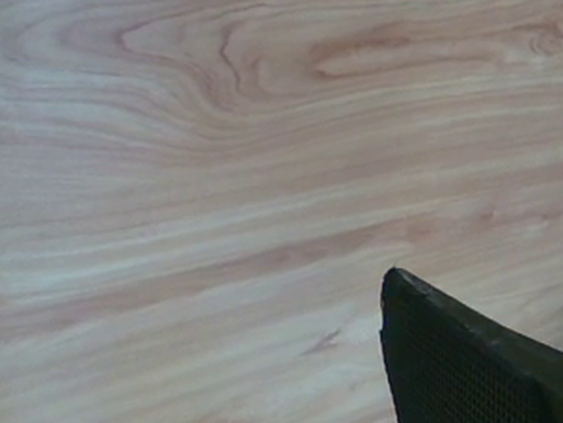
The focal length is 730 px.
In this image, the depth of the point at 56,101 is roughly 22.8 cm.
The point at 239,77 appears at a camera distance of 26.5 cm.
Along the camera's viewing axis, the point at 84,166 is 24.6 cm out.
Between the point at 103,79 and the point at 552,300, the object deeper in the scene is the point at 552,300.
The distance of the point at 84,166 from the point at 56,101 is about 2.8 cm.
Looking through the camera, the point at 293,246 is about 33.1 cm away.
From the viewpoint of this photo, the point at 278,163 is 29.9 cm away.
